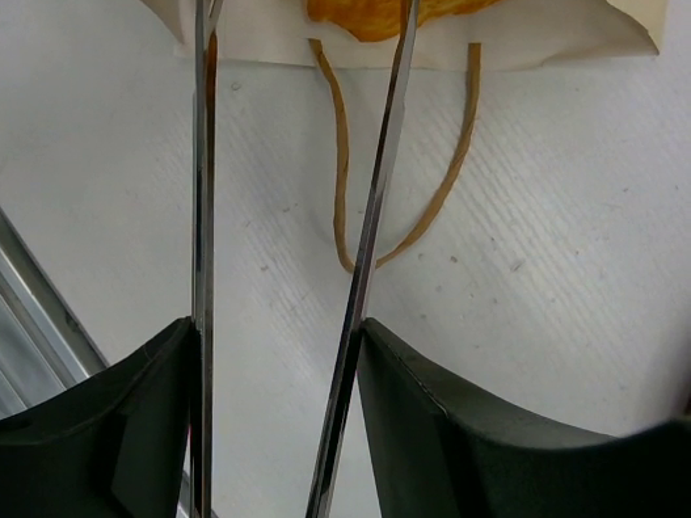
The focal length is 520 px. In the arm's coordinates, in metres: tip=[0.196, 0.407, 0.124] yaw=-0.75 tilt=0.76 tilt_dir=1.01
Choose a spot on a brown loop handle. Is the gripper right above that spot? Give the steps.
Brown loop handle: pixel (473, 67)
Where the gripper would land: (318, 259)
Gap right in the picture ≈ 0.070 m
Gap up in the picture ≈ 0.090 m
Picture right, in the arm's axes = (cos(yaw), sin(yaw)) = (cos(-0.75), sin(-0.75)) = (0.732, -0.682)
Picture up, in the arm's axes = (-sin(yaw), cos(yaw)) = (0.682, 0.732)
Move = gap right * picture right + gap up * picture up = 0.070 * (0.732, -0.682) + 0.090 * (0.682, 0.732) = (0.113, 0.018) m
Goal = tip + move = (0.196, 0.407) + (0.113, 0.018) = (0.309, 0.425) m
Distance to move = sqrt(0.113^2 + 0.018^2) = 0.114 m
Lined up (within 0.02 m)? 0.114 >= 0.02, so no
